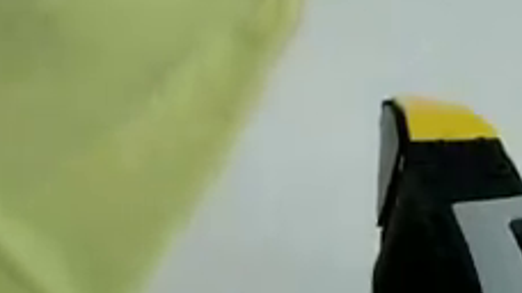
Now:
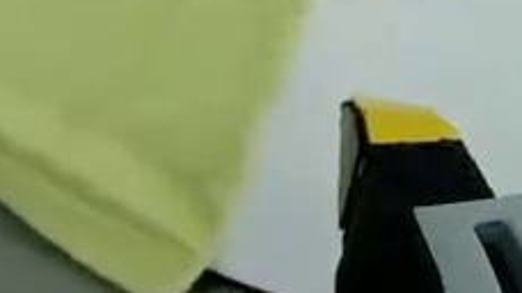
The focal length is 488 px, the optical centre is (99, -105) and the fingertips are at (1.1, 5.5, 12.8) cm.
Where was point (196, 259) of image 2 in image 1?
out of view
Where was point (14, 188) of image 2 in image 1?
out of view
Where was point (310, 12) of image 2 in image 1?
[232, 150]
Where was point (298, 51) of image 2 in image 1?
[215, 183]
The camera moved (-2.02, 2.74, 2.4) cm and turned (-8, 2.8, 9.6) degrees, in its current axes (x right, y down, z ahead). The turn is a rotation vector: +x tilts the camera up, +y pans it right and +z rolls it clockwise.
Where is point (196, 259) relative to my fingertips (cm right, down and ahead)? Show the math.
Match in image 1: out of view, so can't triangulate
Depth by eye ≈ 12.8 cm
Right of the camera ≈ 3.3 cm
Down from the camera ≈ 12.2 cm
From the fingertips = (right, down, depth) - fingertips = (3.3, 12.2, 12.8) - (1.1, 5.5, 12.8) = (2.2, 6.7, 0.0) cm
If I closed now, would that point be between the fingertips? no
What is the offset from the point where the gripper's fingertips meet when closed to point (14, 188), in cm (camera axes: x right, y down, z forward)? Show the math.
Match in image 1: out of view, so can't triangulate
Depth by eye ≈ 17.7 cm
Right of the camera ≈ -3.5 cm
Down from the camera ≈ 12.4 cm
From the fingertips = (right, down, depth) - fingertips = (-3.5, 12.4, 17.7) - (1.1, 5.5, 12.8) = (-4.6, 6.9, 4.9) cm
If I closed now, would that point be between the fingertips? no
